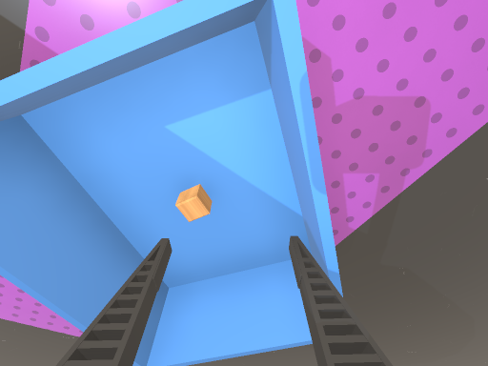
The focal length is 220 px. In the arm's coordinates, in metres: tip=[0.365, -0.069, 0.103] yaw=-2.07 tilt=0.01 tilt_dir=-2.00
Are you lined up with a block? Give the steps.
Block: at (193, 203)
Spot straight below the gripper: (231, 199)
Gap right in the image ≈ -0.026 m
Gap up in the image ≈ 0.010 m
Image right, in the arm's axes = (cos(yaw), sin(yaw)) = (cos(-2.07), sin(-2.07)) = (-0.479, -0.878)
Image up, in the arm's axes = (-sin(yaw), cos(yaw)) = (0.878, -0.479)
Move = gap right × image right + gap up × image up = -0.026 × (-0.479, -0.878) + 0.010 × (0.878, -0.479) = (0.021, 0.018) m
Goal = tip + move = (0.365, -0.069) + (0.021, 0.018) = (0.386, -0.051) m
Length of the move = √(0.021² + 0.018²) = 0.028 m
Lined up (within 0.02 m)? 0.028 ≥ 0.02, so no
